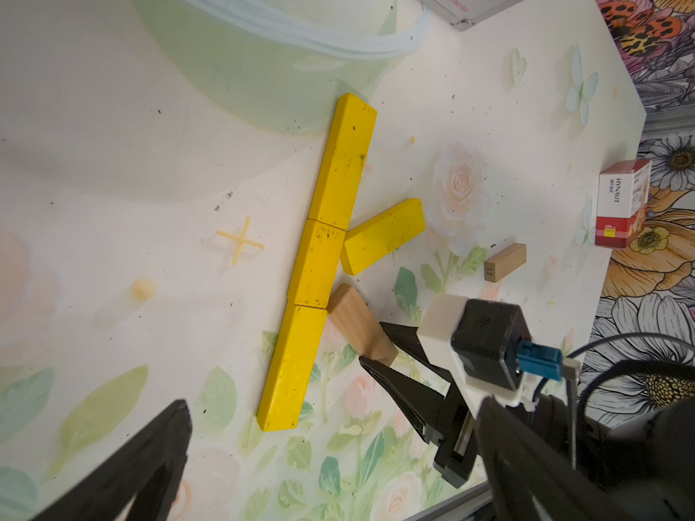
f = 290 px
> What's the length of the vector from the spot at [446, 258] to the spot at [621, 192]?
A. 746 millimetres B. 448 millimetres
B.
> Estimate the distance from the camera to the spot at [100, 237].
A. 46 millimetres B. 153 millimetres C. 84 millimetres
B.
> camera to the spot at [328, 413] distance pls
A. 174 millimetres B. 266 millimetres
B.
